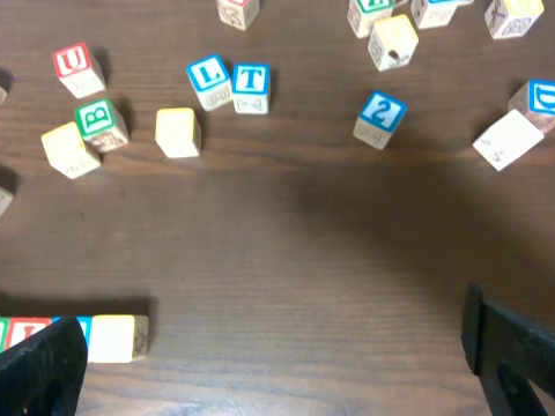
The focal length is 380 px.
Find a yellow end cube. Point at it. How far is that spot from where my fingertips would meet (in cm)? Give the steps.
Where the fingertips would meet: at (266, 344), depth ~ 9.5 cm
Yellow end cube: at (115, 339), depth ~ 25.3 cm
Ahead = object depth - fingertip depth = 25.3 - 9.5 = 15.8 cm
Right of the fingertips ~ -10.3 cm
Down from the fingertips ~ 5.5 cm
Total distance = sqrt(ahead**2 + right**2 + down**2) = sqrt(15.8**2 + (-10.3)**2 + 5.5**2) = 19.6 cm
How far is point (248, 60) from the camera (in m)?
0.35
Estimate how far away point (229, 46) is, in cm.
35.8
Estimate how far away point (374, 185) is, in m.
0.31
